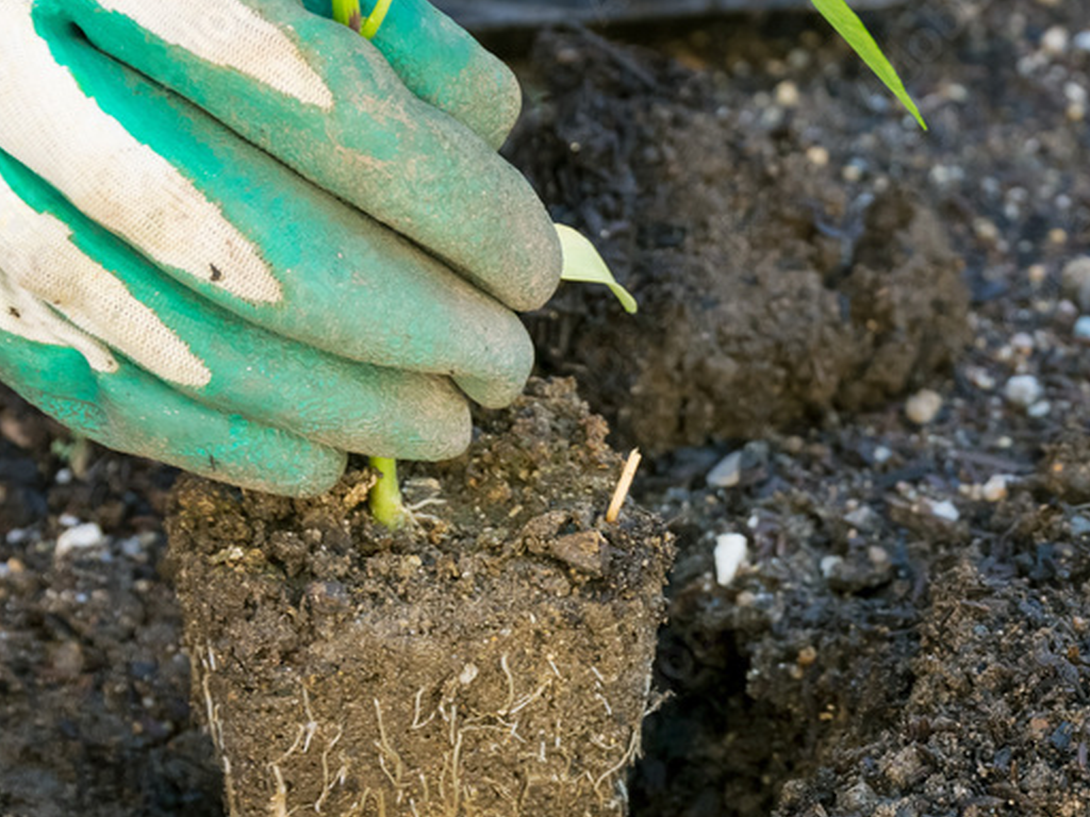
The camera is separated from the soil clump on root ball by 42.3 centimetres.
